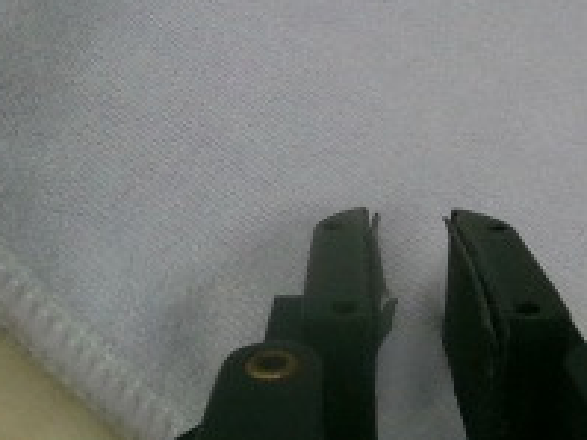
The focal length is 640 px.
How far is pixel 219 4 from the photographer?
151mm

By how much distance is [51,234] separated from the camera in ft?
0.341

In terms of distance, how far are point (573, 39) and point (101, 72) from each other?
12.7 centimetres

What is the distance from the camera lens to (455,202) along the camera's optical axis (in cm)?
13.9

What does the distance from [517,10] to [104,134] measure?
0.392 feet

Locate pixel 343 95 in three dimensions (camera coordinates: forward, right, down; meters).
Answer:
(0.147, 0.012, -0.028)

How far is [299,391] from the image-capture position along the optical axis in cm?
6.5

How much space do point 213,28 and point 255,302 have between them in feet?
0.228

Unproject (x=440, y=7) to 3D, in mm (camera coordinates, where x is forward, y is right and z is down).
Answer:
(170, 40, -57)

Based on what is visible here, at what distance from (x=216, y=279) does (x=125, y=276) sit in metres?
0.014

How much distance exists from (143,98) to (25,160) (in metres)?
0.027

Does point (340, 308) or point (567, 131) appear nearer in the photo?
point (340, 308)

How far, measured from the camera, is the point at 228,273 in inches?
4.29

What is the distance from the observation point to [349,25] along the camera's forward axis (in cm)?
16.1

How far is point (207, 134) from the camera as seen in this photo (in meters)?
0.128

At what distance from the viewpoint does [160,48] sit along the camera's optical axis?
137mm

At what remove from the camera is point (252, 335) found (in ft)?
0.342

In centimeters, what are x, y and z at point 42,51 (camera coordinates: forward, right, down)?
(12.4, -4.7, -3.1)

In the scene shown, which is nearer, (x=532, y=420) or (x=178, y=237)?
(x=532, y=420)

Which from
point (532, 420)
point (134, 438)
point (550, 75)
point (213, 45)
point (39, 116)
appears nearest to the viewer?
point (532, 420)

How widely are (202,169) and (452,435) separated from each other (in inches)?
2.55

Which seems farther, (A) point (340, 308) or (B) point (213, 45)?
(B) point (213, 45)

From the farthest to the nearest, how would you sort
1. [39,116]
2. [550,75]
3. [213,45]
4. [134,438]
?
1. [550,75]
2. [213,45]
3. [39,116]
4. [134,438]
